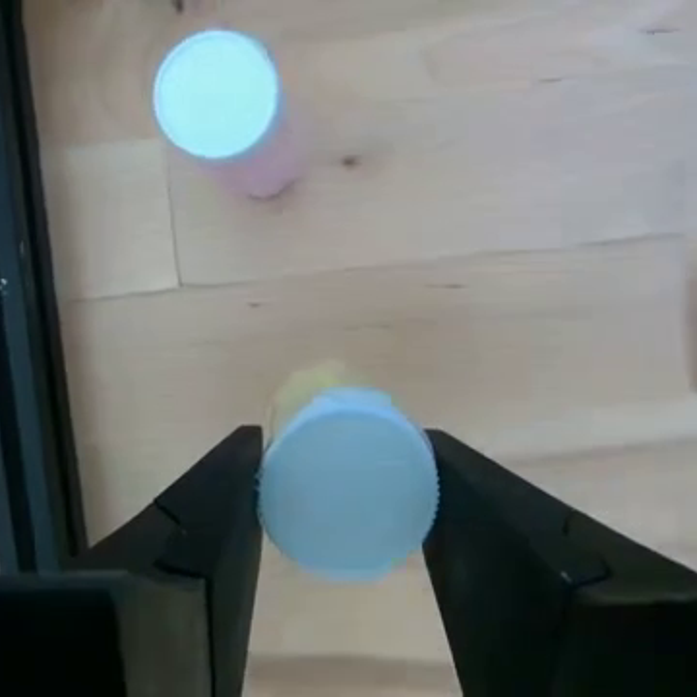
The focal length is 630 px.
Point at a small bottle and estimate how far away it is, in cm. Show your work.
Location: (343, 481)
Edge pixels: (263, 461), (437, 484)
Size in pixels = sqrt((437 - 263)^2 + (484 - 461)^2) = 176 px
Real size ≈ 2.5 cm
Depth = focal length * real size / size in pixels = 630 * 2.5 / 176 = 8.9 cm
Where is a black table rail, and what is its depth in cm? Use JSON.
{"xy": [12, 291], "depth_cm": 17.8}
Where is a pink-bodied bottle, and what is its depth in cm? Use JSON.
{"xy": [219, 101], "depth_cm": 12.3}
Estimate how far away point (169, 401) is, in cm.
19.4
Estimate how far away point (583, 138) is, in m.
0.17
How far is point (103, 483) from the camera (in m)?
0.20
